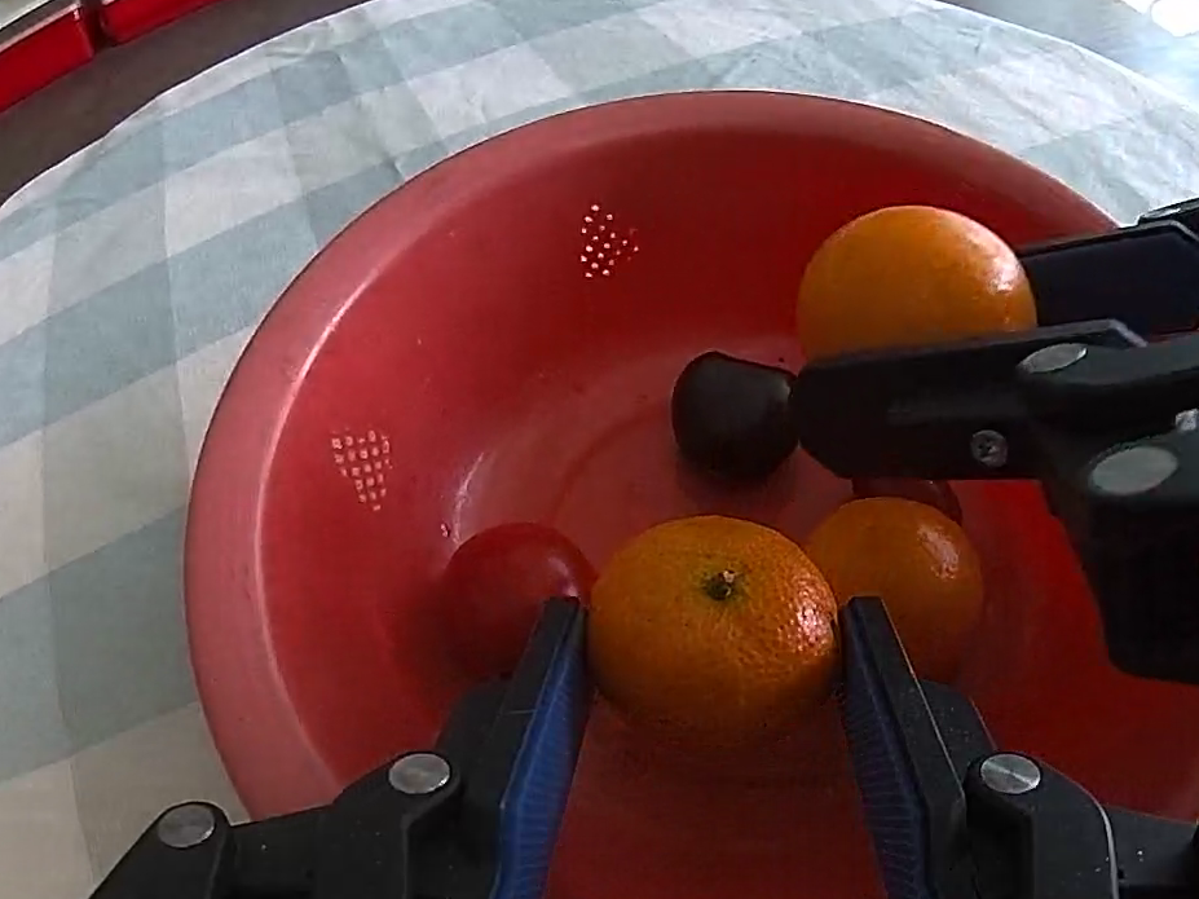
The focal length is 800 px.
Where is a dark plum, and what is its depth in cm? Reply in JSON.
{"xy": [732, 410], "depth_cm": 17.1}
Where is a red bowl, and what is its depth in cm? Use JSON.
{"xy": [281, 393], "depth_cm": 12.8}
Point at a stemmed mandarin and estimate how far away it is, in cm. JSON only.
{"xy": [719, 631], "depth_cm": 10.3}
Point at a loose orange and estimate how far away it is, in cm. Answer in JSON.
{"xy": [896, 567], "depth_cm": 13.5}
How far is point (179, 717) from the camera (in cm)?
14.0
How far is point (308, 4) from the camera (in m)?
1.33
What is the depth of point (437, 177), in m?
0.16
